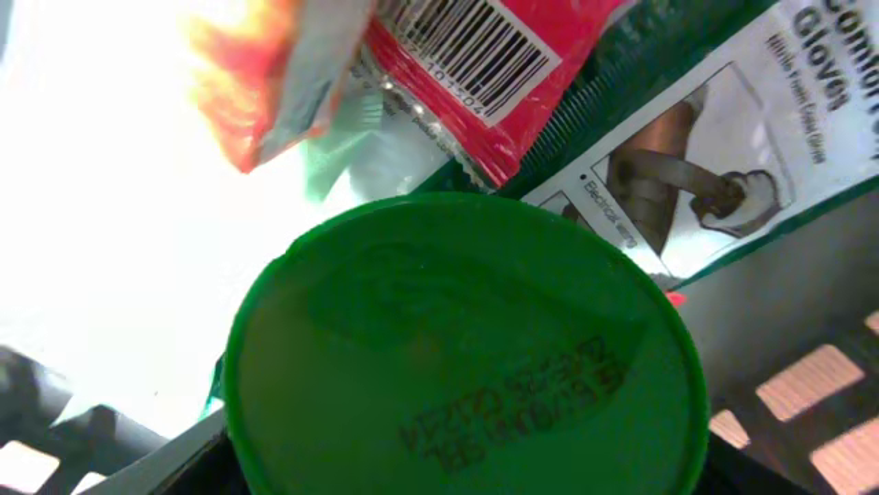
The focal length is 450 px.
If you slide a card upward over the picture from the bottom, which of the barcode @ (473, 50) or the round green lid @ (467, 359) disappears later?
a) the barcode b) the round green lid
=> a) the barcode
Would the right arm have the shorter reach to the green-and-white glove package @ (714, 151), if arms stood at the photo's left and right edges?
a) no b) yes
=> b) yes
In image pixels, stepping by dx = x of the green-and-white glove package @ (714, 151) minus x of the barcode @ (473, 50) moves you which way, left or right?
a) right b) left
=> a) right
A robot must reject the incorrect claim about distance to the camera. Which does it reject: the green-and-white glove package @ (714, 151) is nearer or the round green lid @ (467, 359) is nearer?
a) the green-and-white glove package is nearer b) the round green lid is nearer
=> a) the green-and-white glove package is nearer
